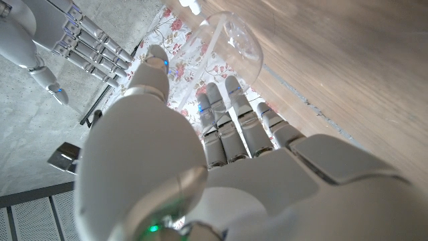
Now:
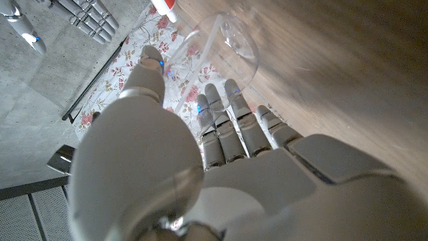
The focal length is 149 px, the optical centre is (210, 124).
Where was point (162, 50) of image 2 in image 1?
[176, 52]
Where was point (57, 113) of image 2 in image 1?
[76, 118]
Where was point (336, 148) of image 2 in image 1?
on the gripper
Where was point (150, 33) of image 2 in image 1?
[164, 36]
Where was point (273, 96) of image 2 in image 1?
[322, 87]
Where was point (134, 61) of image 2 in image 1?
hidden
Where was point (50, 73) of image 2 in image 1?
[70, 79]
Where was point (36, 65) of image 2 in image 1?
[57, 72]
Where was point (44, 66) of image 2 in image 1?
[64, 72]
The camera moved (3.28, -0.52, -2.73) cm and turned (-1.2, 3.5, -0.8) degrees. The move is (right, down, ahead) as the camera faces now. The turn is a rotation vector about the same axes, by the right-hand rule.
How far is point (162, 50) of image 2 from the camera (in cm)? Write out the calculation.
Same point in image 1: (176, 52)
Lens distortion: small, but non-square pixels can throw off triangulation
Depth by eye: about 72.2 cm
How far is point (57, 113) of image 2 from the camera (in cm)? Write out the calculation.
Same point in image 1: (76, 118)
Lens distortion: small
Corrected for the turn = (76, 118) rotated by (1.2, -3.5, 0.8) degrees = (58, 112)
Disparity in x = 58 - 57 = 1 px, too small to triangulate
Depth by eye: about 90.9 cm
